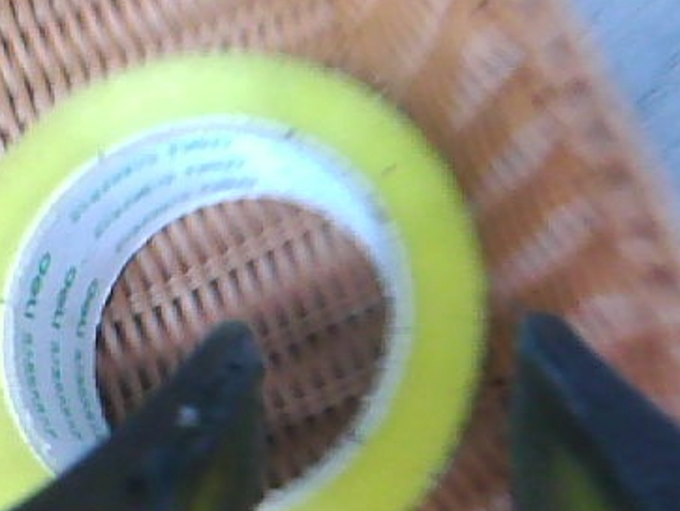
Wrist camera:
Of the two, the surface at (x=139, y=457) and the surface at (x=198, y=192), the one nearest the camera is the surface at (x=139, y=457).
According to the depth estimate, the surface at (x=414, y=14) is 9 in from the camera.
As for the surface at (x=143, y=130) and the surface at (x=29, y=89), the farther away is the surface at (x=29, y=89).
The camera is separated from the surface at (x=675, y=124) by 10 in.
